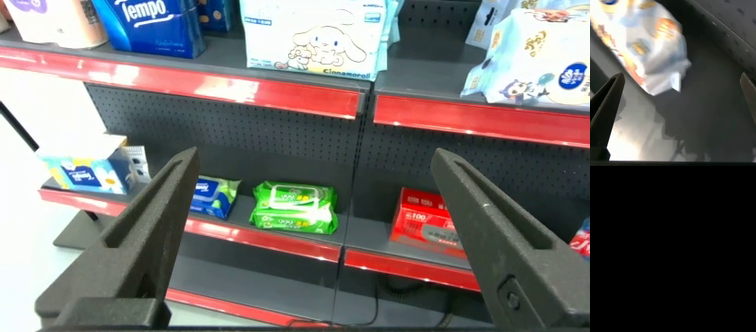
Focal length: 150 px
estimated depth of the cartoon-printed tissue pack located at (x=647, y=46)	17 centimeters
the spot at pixel (x=640, y=139) depth from viewpoint	23 centimeters
estimated depth of the spot at pixel (x=599, y=47)	27 centimeters
